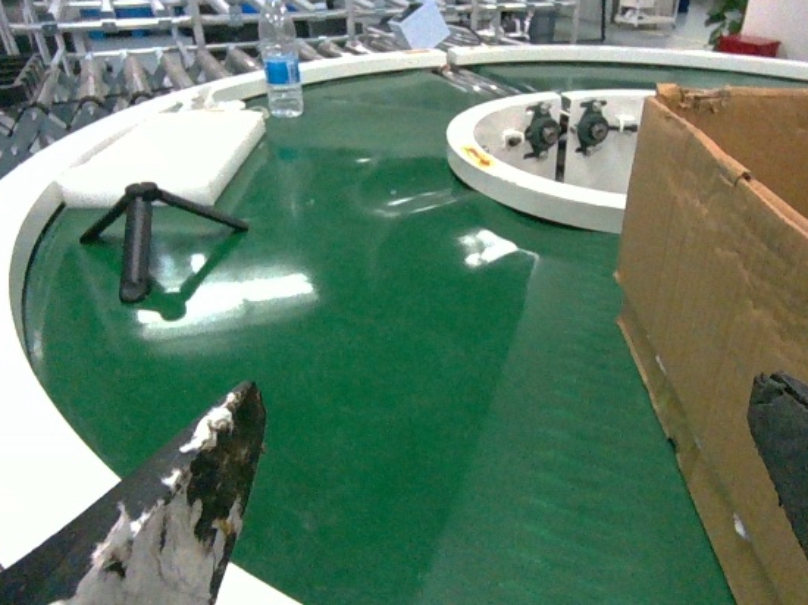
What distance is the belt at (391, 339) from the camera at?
about 50 cm
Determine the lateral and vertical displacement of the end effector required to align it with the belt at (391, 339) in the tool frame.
left by 7 cm, down by 24 cm
